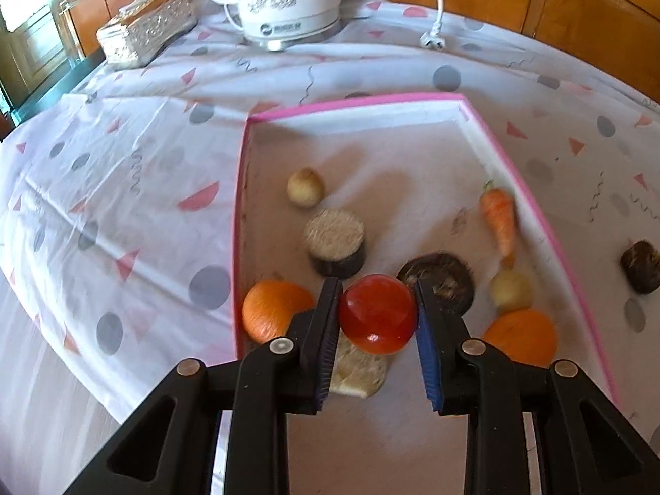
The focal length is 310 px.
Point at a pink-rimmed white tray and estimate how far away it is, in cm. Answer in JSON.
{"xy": [358, 104], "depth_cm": 25.0}
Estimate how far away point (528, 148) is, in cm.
27.2
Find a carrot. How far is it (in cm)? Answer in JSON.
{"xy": [499, 215], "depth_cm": 19.7}
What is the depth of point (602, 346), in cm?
13.0
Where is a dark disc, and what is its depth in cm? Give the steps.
Position in the image: (441, 273)
Opposite edges: (412, 258), (474, 298)
Size in the image = √((474 - 412)² + (298 - 258)²) = 74 px
Actual size ≈ 4.0 cm
Depth = focal length · actual size / size in the image = 310 · 4.0 / 74 = 16.8 cm
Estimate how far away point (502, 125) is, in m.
0.29
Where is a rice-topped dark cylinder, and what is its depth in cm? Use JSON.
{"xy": [335, 240], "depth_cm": 16.7}
